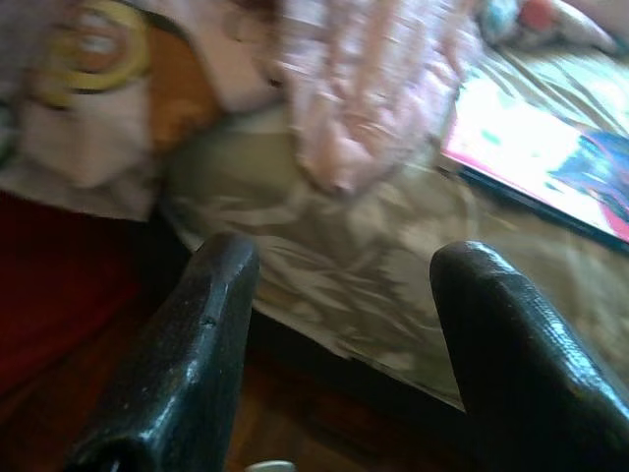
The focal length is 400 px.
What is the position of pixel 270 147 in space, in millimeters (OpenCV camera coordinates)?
(-41, -77, 355)

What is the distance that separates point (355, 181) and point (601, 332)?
24.3 centimetres

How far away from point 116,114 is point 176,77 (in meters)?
0.055

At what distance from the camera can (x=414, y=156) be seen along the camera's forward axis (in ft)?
1.182

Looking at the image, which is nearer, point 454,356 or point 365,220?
point 454,356

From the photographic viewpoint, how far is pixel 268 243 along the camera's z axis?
1.321ft

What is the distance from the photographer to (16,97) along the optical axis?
0.345 m

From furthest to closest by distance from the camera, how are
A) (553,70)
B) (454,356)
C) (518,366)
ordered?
(553,70) > (454,356) > (518,366)

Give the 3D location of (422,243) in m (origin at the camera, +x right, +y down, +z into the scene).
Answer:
(0.092, 0.008, 0.346)

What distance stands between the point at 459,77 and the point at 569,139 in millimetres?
131

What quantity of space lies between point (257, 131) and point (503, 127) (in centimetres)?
24.5

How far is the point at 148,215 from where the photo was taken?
0.414 meters

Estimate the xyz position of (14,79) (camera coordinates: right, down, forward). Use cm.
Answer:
(-26.3, -13.5, 34.4)

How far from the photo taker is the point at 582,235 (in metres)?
0.345

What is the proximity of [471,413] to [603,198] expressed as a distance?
376 mm

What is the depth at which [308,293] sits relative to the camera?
43.1 cm

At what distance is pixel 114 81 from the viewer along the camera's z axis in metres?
0.306

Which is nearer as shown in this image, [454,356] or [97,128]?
[454,356]

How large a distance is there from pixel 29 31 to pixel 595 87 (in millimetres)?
638

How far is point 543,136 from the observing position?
15.94 inches

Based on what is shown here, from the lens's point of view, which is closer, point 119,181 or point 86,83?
point 86,83

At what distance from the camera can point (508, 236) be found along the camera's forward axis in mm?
343

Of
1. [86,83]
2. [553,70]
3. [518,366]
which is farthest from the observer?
[553,70]
